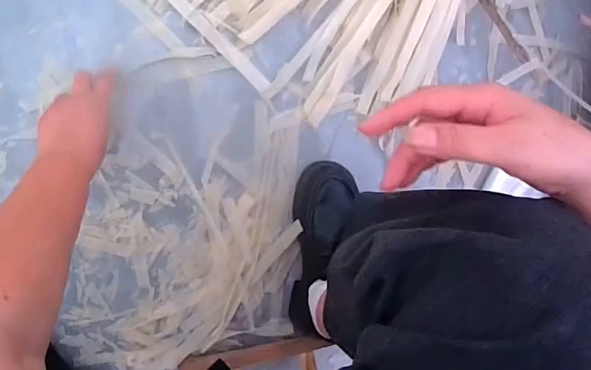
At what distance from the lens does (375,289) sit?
276 millimetres

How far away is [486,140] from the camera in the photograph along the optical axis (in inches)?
9.45

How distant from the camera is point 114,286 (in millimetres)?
569

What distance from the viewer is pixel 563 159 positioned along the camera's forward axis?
0.780ft

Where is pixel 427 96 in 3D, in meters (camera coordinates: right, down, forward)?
(0.084, -0.054, 0.271)

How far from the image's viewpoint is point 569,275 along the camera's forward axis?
20.0cm

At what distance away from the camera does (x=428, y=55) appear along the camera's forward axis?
1.946ft

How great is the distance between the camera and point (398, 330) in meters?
0.253

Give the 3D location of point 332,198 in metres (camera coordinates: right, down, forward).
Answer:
(0.047, 0.017, 0.576)

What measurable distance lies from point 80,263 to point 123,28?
12.41 inches

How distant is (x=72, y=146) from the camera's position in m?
0.396

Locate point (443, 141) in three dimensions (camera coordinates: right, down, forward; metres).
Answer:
(0.086, -0.024, 0.249)

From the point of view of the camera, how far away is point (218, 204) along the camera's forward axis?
23.00 inches
